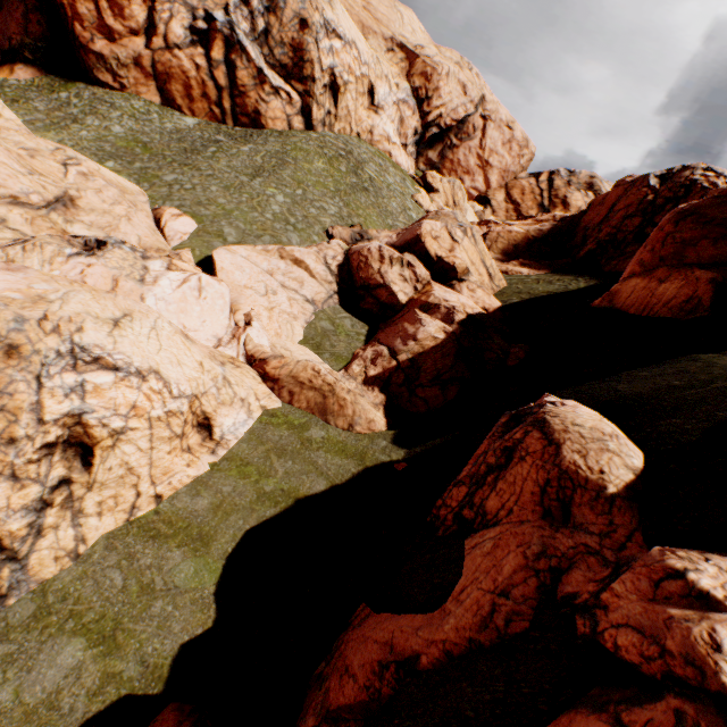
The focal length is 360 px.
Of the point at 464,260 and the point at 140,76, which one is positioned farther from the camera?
the point at 140,76

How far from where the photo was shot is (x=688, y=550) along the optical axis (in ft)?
18.3

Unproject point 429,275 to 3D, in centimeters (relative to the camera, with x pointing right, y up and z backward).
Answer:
(506, 670, -2766)

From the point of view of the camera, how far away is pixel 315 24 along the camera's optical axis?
129 ft

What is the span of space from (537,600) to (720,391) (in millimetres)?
7393

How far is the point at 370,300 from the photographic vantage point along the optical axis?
25828 mm

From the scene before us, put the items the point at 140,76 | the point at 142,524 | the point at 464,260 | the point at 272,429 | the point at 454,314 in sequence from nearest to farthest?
1. the point at 142,524
2. the point at 272,429
3. the point at 454,314
4. the point at 464,260
5. the point at 140,76

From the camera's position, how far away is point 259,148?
37062mm

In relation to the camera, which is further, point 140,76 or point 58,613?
point 140,76

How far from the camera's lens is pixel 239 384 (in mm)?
16297

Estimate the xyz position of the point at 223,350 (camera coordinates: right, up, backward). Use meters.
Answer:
(-7.06, 0.66, -18.30)

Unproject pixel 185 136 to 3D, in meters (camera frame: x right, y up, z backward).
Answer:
(-17.62, 22.46, -36.03)

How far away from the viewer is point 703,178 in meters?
32.2

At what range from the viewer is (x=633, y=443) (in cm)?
877

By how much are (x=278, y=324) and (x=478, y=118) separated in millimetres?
60089

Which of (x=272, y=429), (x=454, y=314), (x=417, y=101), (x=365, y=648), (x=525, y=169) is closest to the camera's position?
(x=365, y=648)

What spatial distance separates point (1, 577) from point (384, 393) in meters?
15.1

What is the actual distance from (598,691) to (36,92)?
5354 cm

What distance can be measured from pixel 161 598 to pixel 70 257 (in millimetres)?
13079

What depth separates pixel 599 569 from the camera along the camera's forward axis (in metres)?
6.40

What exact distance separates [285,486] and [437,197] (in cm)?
5009

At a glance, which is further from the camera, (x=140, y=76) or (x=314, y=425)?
(x=140, y=76)

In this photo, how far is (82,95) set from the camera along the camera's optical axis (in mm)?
35031
